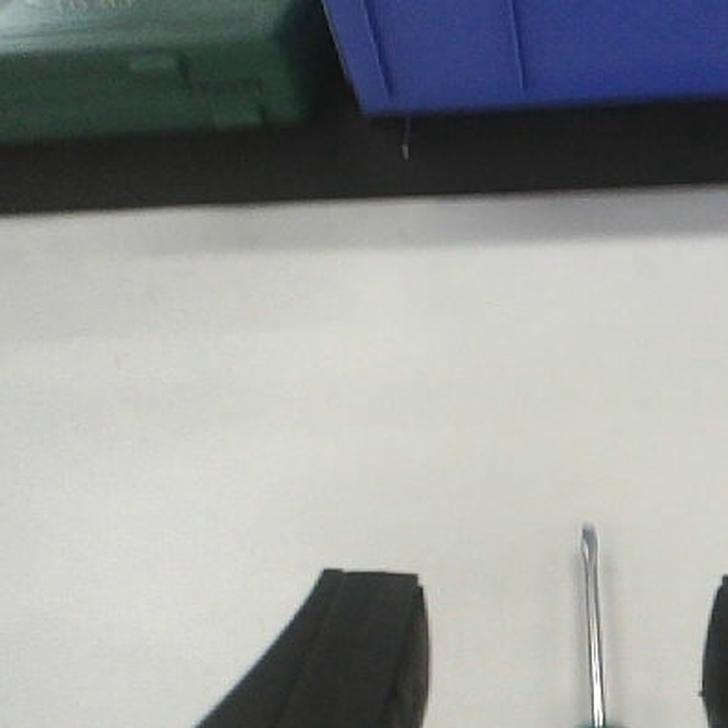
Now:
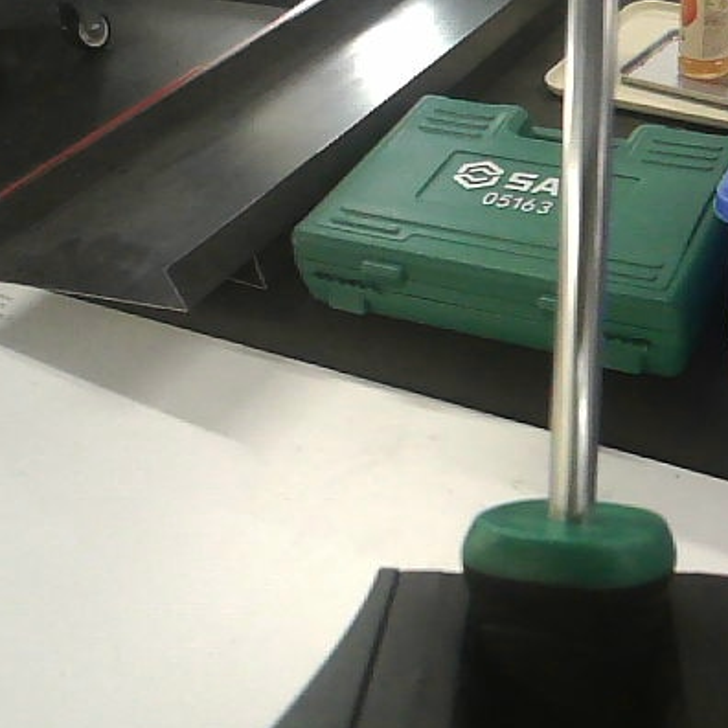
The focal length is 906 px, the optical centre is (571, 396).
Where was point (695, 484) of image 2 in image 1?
[346, 212]
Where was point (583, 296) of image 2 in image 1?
moved
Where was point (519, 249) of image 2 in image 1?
[97, 26]
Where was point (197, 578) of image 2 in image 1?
out of view
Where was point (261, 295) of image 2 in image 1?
out of view
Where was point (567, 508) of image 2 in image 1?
moved
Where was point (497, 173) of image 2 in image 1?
out of view
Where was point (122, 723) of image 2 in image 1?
out of view
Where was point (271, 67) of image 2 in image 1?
out of view
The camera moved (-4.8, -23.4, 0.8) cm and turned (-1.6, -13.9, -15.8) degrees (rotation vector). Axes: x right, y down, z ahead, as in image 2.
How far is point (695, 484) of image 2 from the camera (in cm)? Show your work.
Match in image 1: (346, 212)
Lens distortion: small
Without the rotation = (346, 212) rotated by (1.6, 13.9, 15.8) degrees = (627, 167)
Shift in y = 167 - 484 = -317 px
Pixels from centre = 167 - 396 = -229 px
Depth = (focal length × move down - pixels from centre × move ahead) / shift = (906 × (-23.4) - (-229) × 0.8) / (-317) = (-21200.4 - (-183.2)) / (-317) = -21017.2 / (-317) = 66.3 cm
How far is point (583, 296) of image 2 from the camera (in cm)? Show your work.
Match in image 1: it moved, so can't triangulate
Estimated depth ≈ 11.1 cm
